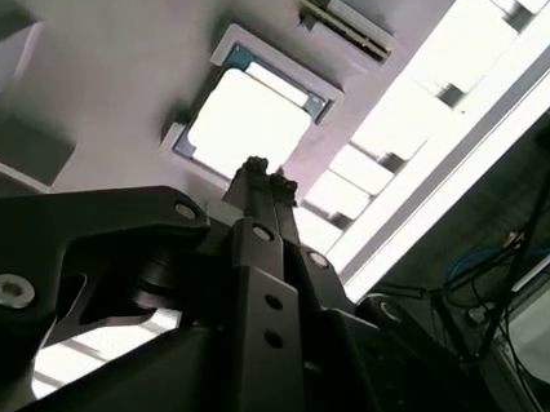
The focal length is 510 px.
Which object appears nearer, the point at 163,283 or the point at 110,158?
the point at 163,283

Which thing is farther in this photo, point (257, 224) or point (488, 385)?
point (488, 385)

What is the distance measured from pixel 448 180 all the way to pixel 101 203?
0.673 feet

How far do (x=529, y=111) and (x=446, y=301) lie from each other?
1.063m

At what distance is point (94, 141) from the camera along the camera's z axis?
235 mm

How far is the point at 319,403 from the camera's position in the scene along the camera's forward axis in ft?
0.275

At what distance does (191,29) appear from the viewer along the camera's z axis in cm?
21.5

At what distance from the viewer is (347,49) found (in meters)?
0.202

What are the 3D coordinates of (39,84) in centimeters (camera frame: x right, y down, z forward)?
(-10.4, -5.4, 22.0)

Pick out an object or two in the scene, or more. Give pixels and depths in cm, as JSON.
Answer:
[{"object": "cpu", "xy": [251, 123], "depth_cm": 22.1}]

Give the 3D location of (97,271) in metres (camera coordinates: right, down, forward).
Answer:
(-0.035, 0.013, 0.099)

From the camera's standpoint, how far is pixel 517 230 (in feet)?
4.334

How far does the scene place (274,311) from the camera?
0.091 m

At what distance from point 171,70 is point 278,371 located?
174mm

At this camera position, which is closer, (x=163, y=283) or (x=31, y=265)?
(x=31, y=265)

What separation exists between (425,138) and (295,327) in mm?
186

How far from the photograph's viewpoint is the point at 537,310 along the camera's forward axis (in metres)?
1.264

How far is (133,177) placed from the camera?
0.246 meters
